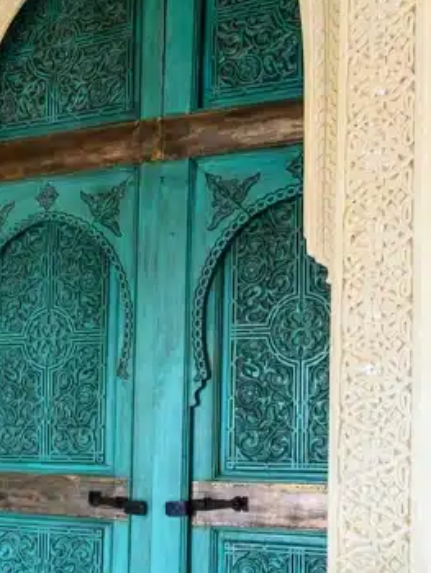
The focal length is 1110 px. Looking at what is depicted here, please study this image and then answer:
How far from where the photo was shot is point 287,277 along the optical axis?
2867mm

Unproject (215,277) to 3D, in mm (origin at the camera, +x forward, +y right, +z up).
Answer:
(2980, 0, 23)

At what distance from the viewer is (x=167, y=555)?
2.91 m

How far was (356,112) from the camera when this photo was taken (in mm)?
2209

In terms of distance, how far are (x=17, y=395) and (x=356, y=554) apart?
148 centimetres

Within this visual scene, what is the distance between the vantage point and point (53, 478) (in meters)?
3.17

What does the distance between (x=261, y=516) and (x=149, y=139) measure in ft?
3.57

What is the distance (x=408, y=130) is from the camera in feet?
7.05

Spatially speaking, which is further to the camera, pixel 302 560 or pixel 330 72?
pixel 302 560

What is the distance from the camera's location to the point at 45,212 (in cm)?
330

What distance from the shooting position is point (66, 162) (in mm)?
3274

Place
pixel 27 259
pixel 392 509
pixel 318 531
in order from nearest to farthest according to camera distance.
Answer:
pixel 392 509 → pixel 318 531 → pixel 27 259

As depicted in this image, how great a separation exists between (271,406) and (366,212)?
32.3 inches

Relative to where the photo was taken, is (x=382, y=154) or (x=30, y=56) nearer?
(x=382, y=154)

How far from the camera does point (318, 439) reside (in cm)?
276

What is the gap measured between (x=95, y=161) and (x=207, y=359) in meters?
0.70

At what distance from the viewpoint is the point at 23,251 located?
3.36 meters

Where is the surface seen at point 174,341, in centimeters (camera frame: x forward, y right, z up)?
(299, -11, -15)

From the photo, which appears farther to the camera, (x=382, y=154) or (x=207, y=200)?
(x=207, y=200)

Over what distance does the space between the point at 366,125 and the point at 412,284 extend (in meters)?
0.33

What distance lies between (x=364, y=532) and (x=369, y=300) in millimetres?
447

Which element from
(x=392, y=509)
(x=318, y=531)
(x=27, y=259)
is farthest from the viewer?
(x=27, y=259)

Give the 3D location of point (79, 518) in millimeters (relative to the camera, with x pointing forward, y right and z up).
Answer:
(3103, -385, -656)
